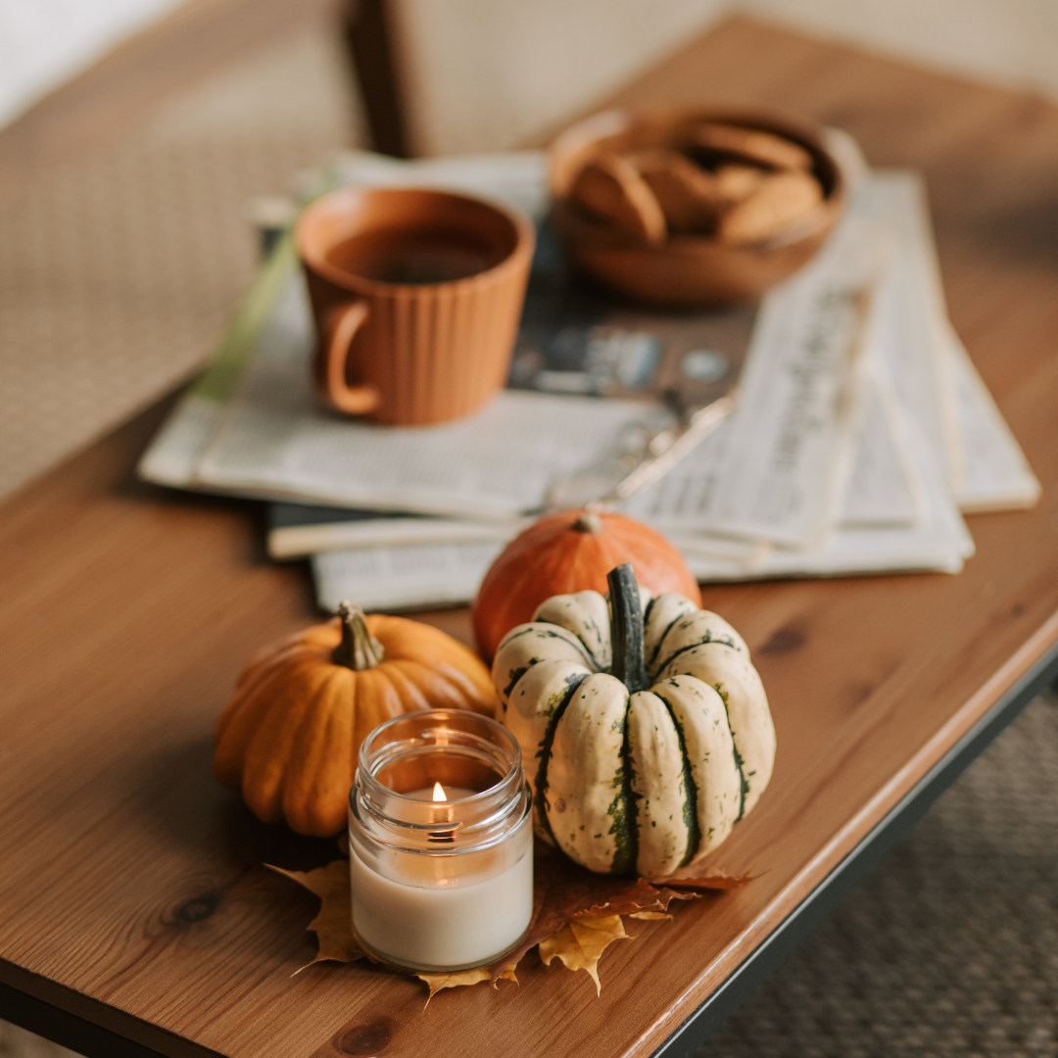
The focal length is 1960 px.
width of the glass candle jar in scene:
5.5 cm
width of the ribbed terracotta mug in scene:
10.0 cm
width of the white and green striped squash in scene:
9.0 cm
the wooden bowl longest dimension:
12.7 cm
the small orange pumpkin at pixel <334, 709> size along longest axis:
8.9 cm
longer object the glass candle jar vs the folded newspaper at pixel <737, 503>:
the folded newspaper
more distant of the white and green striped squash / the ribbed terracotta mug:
the ribbed terracotta mug
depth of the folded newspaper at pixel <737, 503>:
79.0 cm
